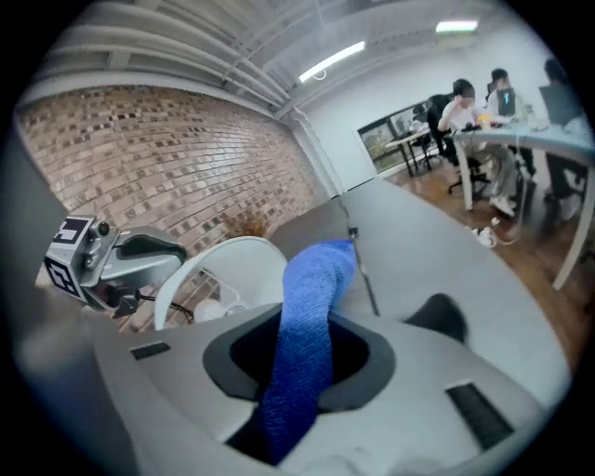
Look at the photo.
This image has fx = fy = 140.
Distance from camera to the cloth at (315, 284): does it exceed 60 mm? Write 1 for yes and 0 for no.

1

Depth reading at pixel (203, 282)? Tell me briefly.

The camera is 592 mm from pixel (203, 282).

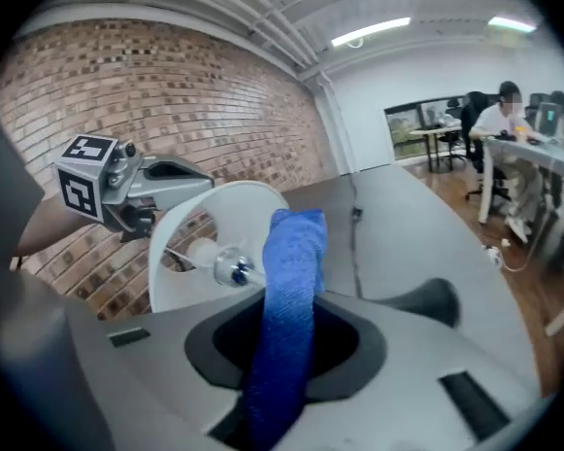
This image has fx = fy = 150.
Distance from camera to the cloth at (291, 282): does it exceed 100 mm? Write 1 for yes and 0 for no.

0

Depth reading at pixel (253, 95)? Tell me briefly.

The camera is 1057 mm from pixel (253, 95).

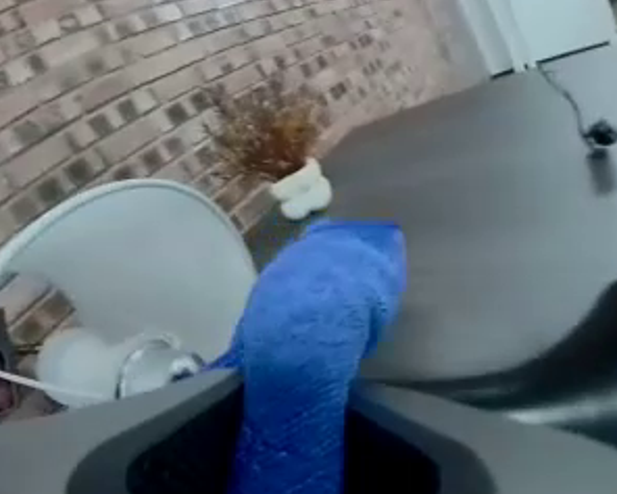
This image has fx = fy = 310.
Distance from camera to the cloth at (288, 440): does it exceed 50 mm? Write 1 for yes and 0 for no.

1

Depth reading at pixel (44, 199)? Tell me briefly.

The camera is 471 mm from pixel (44, 199).

